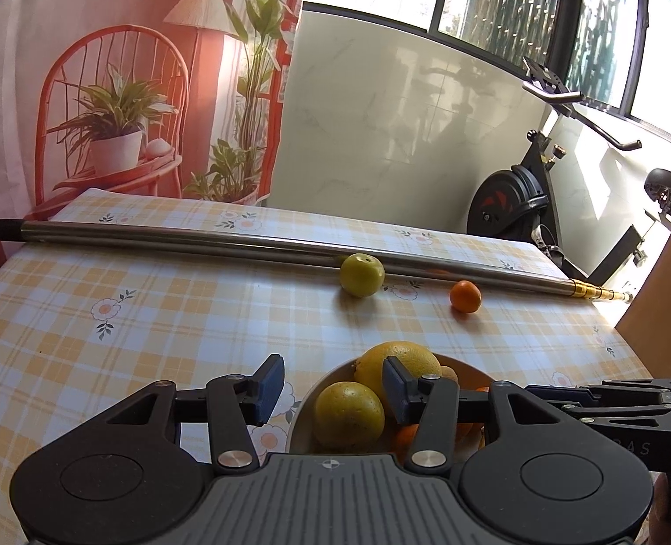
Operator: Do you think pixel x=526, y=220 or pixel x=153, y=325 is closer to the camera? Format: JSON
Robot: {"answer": "pixel x=153, y=325"}
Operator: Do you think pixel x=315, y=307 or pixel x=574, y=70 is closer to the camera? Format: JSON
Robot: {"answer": "pixel x=315, y=307"}
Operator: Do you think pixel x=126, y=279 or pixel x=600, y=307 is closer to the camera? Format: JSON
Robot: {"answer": "pixel x=126, y=279"}
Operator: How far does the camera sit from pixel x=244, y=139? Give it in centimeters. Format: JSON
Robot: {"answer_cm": 99.0}
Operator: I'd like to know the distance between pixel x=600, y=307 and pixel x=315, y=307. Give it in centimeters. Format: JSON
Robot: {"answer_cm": 52.8}
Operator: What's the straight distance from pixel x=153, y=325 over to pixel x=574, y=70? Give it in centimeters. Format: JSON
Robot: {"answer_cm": 207.7}
